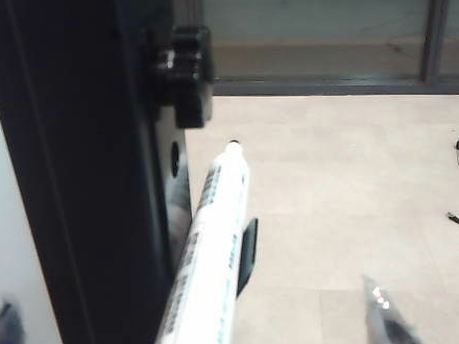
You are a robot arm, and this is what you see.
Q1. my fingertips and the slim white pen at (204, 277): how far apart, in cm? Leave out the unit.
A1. 1.3

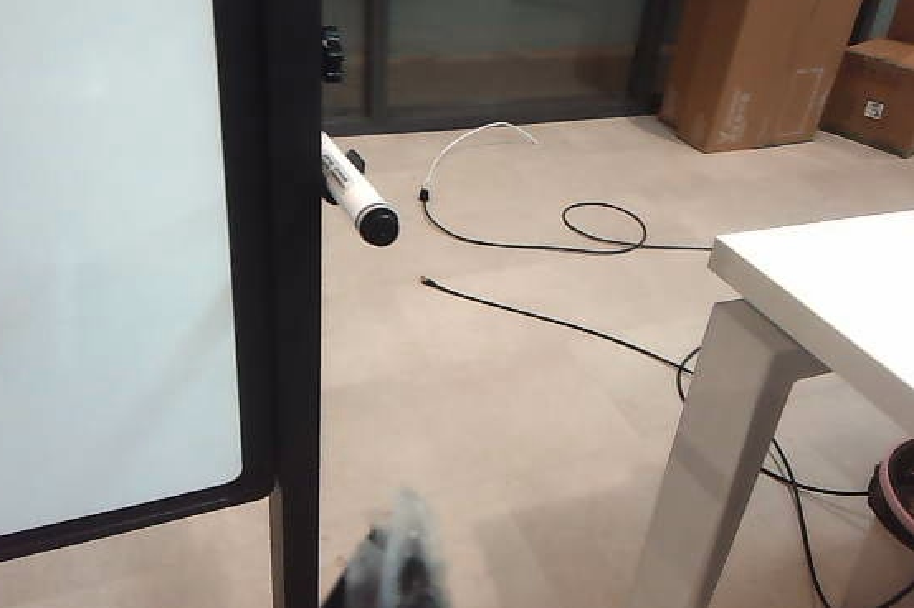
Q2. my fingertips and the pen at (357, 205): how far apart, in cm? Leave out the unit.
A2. 18.7

